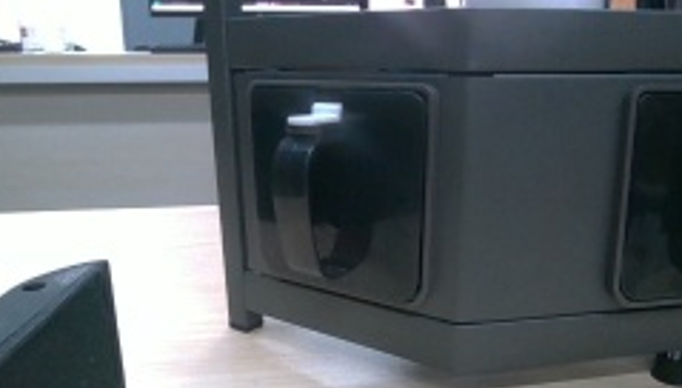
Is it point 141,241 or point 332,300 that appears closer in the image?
point 332,300

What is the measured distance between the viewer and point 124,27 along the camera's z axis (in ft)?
9.792

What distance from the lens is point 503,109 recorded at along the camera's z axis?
0.160 metres

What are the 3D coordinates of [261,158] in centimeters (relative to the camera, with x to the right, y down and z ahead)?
(-2.5, -1.1, 19.8)

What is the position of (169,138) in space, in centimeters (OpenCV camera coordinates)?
(-42.9, -13.7, 158.3)

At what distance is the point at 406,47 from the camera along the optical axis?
166 mm

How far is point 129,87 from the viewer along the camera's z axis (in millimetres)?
1537

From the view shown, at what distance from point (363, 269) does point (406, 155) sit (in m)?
0.038

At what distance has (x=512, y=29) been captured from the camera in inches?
6.21

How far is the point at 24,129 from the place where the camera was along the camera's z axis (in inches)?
59.51

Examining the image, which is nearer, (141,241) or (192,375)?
(192,375)

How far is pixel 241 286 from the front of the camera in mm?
223

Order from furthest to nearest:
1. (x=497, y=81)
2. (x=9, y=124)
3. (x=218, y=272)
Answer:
(x=9, y=124)
(x=218, y=272)
(x=497, y=81)

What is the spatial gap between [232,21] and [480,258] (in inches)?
4.14

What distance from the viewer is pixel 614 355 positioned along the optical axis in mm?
184

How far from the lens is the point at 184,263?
304 millimetres

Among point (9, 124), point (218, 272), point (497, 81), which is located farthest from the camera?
point (9, 124)

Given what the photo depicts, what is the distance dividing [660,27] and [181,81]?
148.7cm

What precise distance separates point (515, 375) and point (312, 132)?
103 mm

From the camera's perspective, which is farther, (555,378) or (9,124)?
(9,124)

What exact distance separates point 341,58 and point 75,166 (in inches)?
59.96

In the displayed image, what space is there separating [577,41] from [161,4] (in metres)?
1.837

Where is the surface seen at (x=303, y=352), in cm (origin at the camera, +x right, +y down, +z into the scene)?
(-1.3, 5.5, 21.3)
